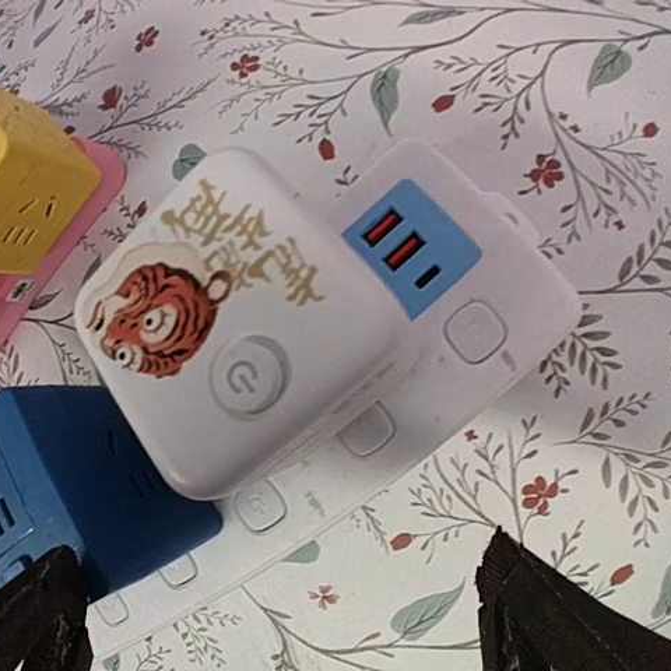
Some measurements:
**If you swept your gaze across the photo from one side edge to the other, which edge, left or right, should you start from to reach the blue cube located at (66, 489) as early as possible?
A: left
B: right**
A

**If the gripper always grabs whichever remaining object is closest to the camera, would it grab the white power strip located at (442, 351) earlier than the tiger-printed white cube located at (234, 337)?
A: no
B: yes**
A

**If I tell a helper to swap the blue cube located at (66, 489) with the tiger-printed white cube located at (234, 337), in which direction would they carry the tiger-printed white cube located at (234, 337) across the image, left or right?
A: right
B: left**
B

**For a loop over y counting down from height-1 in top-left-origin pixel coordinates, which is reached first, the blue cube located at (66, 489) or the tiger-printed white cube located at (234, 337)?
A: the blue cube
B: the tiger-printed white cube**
A

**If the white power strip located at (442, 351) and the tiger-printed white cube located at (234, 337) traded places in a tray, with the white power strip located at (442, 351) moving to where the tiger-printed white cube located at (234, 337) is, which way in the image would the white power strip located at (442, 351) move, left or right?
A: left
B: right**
A

